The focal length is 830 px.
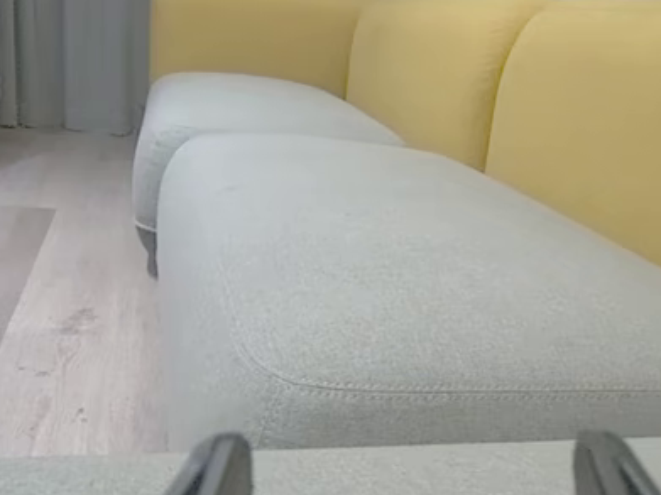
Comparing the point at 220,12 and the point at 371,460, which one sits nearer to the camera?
the point at 371,460

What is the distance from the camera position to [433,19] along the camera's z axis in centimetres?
203.2

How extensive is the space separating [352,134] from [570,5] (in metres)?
0.511

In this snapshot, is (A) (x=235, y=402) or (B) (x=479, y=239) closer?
(A) (x=235, y=402)

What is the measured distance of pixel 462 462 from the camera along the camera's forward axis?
1.277ft

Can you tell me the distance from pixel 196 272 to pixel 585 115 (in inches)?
29.00

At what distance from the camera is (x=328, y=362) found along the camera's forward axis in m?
0.610

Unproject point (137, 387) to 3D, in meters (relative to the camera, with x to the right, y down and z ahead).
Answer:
(-0.293, 0.217, 1.280)

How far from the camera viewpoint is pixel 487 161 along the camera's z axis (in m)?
1.674

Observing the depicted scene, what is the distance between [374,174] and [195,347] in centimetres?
54.9

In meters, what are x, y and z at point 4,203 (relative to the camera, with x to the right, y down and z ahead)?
(-0.831, -0.103, 2.248)

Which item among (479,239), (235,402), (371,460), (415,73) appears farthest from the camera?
(415,73)

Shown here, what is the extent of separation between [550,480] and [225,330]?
361mm

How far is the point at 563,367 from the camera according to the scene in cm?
64.8

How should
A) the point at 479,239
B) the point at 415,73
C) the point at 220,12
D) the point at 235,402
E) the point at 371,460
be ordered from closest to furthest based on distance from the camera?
the point at 371,460, the point at 235,402, the point at 479,239, the point at 415,73, the point at 220,12

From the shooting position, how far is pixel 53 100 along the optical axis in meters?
3.446

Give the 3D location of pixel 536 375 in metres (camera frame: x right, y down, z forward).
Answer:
(0.163, 0.101, 0.638)

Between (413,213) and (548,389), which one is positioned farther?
(413,213)

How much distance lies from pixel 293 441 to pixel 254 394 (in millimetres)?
45

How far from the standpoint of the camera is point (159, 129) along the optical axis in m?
1.756

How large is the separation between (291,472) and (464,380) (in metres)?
0.277

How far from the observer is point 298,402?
0.590 m

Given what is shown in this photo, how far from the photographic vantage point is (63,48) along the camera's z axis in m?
3.409
